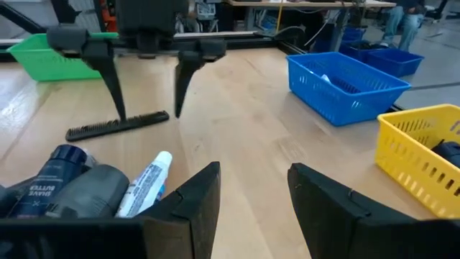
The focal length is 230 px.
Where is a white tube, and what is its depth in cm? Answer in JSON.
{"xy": [139, 197], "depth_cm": 19.3}
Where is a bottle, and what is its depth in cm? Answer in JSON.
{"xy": [61, 169], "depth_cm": 20.8}
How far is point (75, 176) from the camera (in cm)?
21.5
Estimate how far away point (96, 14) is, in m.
2.148
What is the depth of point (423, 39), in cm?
362.5
